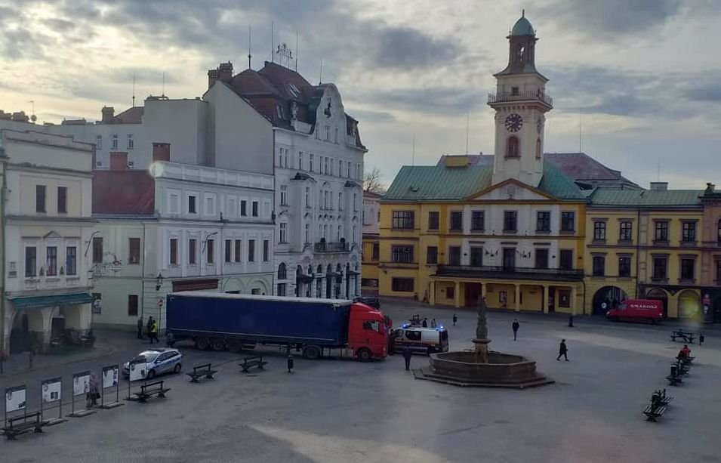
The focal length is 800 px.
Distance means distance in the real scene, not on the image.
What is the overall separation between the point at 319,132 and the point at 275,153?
766 cm

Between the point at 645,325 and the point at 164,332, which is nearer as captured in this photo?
the point at 164,332

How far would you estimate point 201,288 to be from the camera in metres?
54.4

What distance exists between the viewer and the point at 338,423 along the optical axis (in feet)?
92.4

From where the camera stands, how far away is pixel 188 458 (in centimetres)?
2338

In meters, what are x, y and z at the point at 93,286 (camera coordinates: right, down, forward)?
(-15.25, 3.15, 45.44)

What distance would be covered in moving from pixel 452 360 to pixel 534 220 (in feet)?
125

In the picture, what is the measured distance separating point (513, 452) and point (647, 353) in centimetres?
2670

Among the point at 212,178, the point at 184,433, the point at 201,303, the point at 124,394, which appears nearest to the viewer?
the point at 184,433

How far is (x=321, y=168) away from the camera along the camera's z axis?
69500mm

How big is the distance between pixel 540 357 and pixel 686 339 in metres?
15.4

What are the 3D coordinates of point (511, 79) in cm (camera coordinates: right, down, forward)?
(1418, -1425, 7475)

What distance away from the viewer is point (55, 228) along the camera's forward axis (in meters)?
42.8

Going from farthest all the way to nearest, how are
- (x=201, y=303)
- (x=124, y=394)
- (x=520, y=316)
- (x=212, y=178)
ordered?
1. (x=520, y=316)
2. (x=212, y=178)
3. (x=201, y=303)
4. (x=124, y=394)

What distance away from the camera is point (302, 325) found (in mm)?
43219

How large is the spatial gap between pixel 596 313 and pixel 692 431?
146ft

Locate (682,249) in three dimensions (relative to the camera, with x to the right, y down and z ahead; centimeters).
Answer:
(2739, 154, 6781)

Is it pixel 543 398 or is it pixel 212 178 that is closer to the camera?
pixel 543 398

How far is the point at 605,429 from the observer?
2806cm

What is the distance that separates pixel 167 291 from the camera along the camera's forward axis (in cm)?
5125

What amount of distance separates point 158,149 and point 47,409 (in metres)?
30.4

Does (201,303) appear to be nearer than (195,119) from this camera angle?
Yes

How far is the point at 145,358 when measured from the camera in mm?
35625
